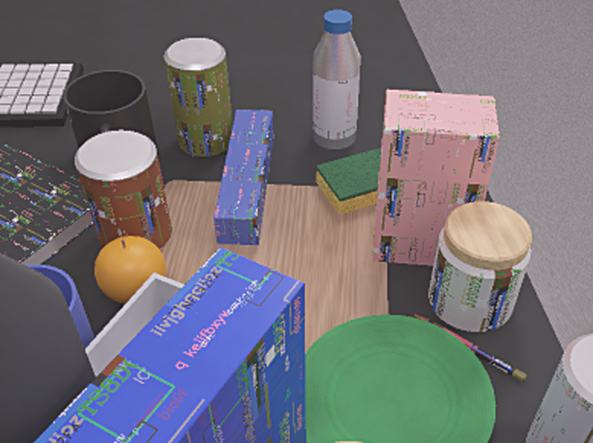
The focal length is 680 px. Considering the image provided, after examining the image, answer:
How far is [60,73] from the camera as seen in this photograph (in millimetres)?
927

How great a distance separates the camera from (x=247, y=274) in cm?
39.4

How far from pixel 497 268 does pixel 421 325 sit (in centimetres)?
9.2

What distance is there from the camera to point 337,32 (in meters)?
0.739

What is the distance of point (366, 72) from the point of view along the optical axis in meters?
0.958

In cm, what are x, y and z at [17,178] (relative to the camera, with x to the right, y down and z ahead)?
(-30.2, -4.6, 76.3)

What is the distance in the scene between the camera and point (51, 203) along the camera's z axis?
73.3 centimetres

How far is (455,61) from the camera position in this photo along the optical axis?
273.8 cm

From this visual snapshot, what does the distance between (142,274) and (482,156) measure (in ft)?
1.042

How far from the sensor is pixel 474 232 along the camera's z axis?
1.900 ft

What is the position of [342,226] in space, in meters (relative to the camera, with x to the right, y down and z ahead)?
(0.049, 0.005, 0.730)

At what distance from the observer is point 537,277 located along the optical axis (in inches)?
74.06

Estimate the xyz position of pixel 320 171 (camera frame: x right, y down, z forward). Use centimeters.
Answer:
(2.7, -5.5, 75.8)

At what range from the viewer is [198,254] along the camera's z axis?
2.301 feet
